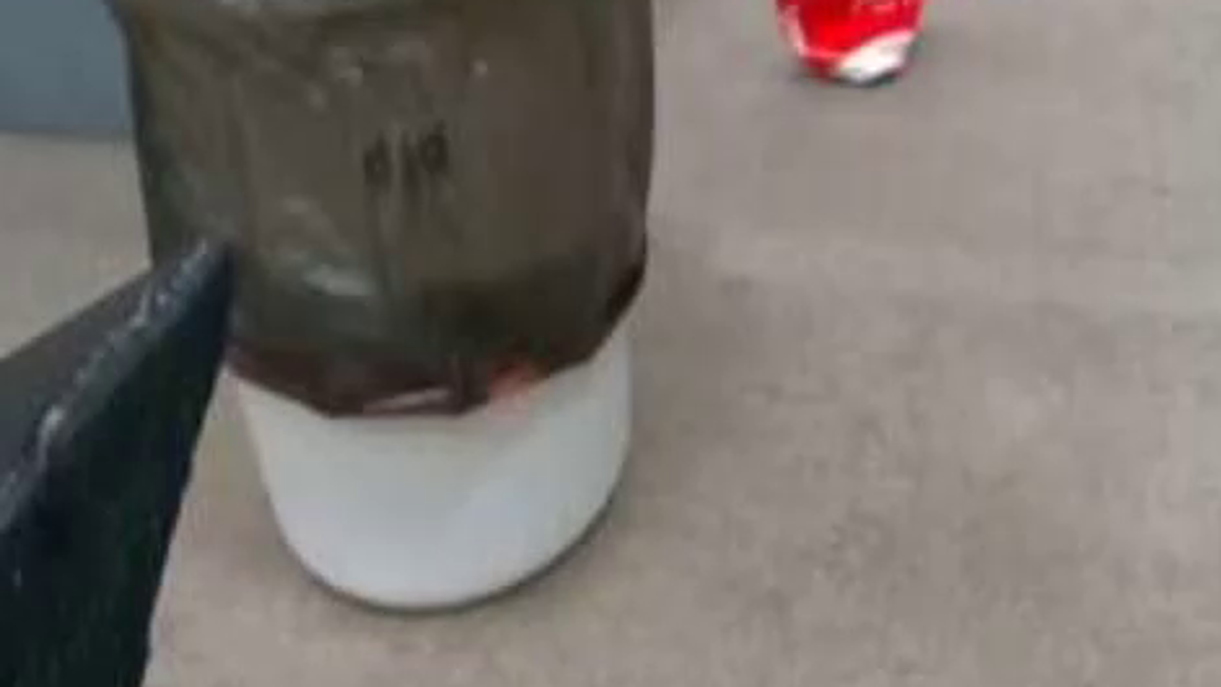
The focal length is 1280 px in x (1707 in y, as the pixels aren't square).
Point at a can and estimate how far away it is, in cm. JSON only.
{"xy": [408, 200], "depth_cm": 50.3}
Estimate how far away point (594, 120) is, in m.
0.55
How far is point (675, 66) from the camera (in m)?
1.03
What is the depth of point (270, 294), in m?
0.52
